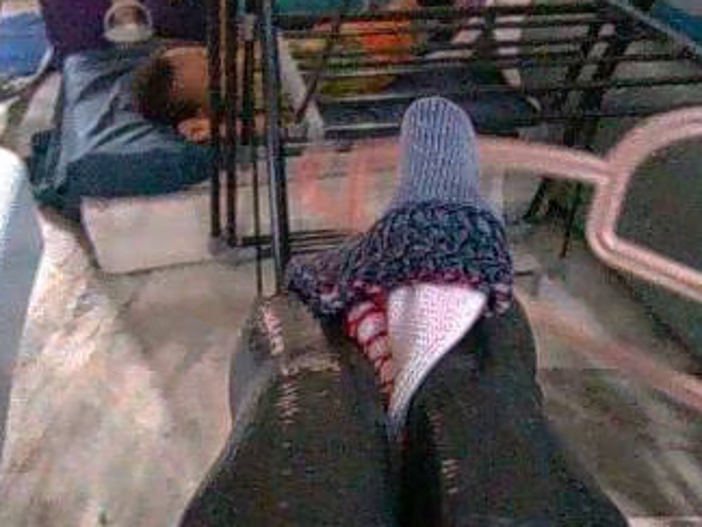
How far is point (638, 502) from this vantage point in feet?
3.66

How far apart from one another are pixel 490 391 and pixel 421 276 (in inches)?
0.50

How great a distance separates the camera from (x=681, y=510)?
111.0 centimetres

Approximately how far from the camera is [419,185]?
9.1cm

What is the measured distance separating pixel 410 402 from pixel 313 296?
1.8 centimetres

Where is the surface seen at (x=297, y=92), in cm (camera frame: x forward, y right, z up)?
(88.7, -5.4, 17.1)

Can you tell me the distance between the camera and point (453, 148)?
0.10 meters

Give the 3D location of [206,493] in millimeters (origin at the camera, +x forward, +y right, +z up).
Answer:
(68, -11, -18)

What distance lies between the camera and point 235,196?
4.384 feet

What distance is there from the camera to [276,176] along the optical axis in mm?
767

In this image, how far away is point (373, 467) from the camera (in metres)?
0.07

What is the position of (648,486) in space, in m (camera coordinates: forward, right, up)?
(1.138, 0.380, -0.286)

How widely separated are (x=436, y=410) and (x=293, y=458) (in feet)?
0.04

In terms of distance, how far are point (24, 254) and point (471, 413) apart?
291 millimetres

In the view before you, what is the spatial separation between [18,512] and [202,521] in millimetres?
1094

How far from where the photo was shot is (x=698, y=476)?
45.65 inches

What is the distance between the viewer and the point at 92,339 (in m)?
1.31
